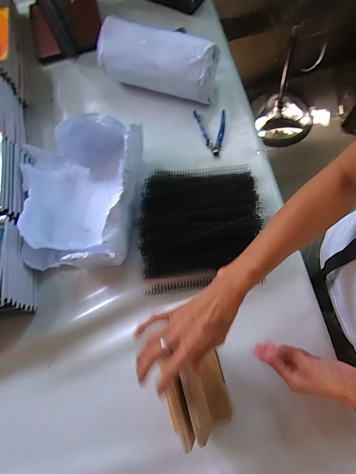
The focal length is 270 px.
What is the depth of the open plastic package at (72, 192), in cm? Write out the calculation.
Edge pixels: (77, 116), (64, 264)
True size across the view ≈ 28.0 cm
Apparent size = √((77 - 64)² + (264 - 116)²) = 149 px
Depth = focal length × true size / apparent size = 270 × 28.0 / 149 = 50.7 cm
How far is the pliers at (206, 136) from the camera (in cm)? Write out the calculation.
Edge pixels: (194, 110), (217, 157)
True size across the view ≈ 11.4 cm
Apparent size = √((217 - 194)² + (157 - 110)²) = 52 px
Depth = focal length × true size / apparent size = 270 × 11.4 / 52 = 59.2 cm
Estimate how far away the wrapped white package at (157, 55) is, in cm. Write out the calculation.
Edge pixels: (97, 43), (216, 73)
True size across the view ≈ 26.6 cm
Apparent size = √((216 - 97)² + (73 - 43)²) = 123 px
Depth = focal length × true size / apparent size = 270 × 26.6 / 123 = 58.4 cm
